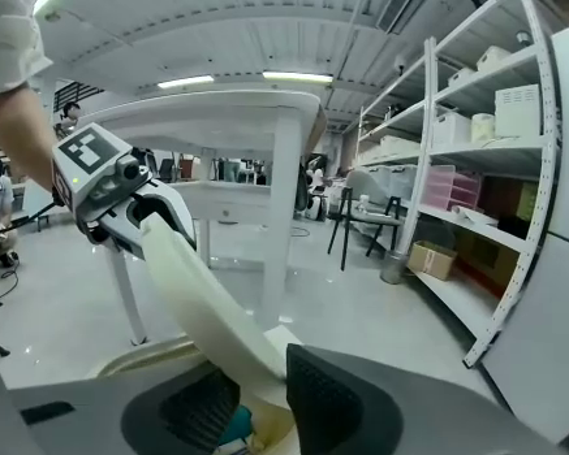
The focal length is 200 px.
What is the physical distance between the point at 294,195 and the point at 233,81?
4.862 metres

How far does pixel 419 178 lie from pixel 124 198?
1.747 m

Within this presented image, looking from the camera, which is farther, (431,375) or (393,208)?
(393,208)

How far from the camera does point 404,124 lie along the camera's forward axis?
188.8 centimetres

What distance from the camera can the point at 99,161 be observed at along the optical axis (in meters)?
0.164

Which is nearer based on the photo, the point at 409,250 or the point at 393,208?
the point at 409,250

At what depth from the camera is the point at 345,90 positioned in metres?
3.885

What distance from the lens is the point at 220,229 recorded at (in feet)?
7.350

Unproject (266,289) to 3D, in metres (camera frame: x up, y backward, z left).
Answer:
(-0.149, -0.457, 0.043)

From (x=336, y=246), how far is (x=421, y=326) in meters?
1.282

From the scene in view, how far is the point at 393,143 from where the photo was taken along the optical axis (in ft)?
6.195

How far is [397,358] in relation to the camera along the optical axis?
0.703 metres

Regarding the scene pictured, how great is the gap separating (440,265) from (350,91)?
430.9 cm

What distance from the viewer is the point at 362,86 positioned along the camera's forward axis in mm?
3720

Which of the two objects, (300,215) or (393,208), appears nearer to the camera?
(393,208)

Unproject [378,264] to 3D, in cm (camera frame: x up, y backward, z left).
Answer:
(-33.4, -176.9, -89.1)

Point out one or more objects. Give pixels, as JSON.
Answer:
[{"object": "teal packet", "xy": [232, 424]}]

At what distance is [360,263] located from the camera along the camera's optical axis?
174.7 centimetres
